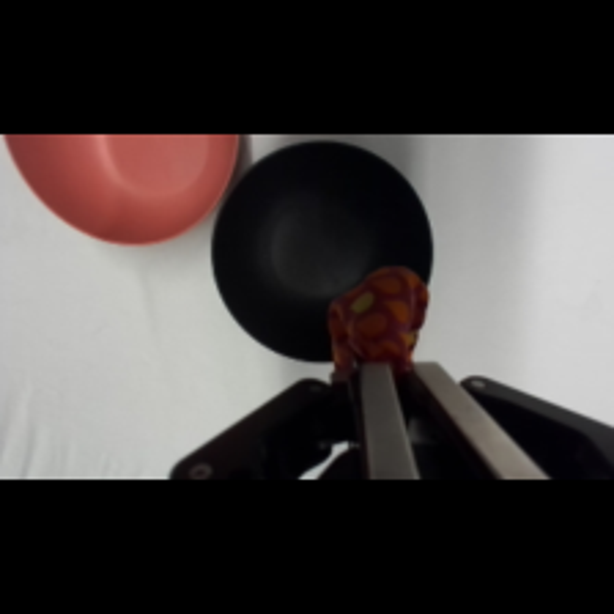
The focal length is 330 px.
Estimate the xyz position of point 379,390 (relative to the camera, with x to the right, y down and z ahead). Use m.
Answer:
(0.022, 0.024, 0.101)

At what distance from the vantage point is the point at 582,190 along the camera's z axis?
29.9cm

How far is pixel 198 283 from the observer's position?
1.090 feet

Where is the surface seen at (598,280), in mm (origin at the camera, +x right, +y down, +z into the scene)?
(280, -29, 320)

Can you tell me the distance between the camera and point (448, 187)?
0.302m

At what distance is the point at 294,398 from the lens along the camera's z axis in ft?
0.342

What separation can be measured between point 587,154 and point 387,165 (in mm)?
196

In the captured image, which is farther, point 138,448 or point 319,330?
point 138,448

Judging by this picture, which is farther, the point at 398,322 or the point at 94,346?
the point at 94,346

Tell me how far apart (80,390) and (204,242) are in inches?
8.72

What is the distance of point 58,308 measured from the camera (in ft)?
1.125

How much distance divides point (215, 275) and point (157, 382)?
0.557ft

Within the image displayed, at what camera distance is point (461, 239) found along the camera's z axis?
0.313 meters

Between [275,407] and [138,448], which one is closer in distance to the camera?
[275,407]

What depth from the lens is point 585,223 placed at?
0.306 m

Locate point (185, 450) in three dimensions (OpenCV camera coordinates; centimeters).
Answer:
(-14.3, 16.3, 38.6)

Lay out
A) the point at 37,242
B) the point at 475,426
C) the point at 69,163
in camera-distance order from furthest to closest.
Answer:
the point at 37,242 > the point at 69,163 > the point at 475,426

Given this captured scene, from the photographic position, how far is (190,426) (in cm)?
37.7

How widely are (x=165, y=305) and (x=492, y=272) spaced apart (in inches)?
12.81

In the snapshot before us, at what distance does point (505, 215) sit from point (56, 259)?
1.427ft

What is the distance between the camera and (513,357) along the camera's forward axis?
343 mm

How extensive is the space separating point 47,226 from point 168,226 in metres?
0.139

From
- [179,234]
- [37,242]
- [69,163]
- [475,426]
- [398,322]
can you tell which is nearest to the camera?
[475,426]
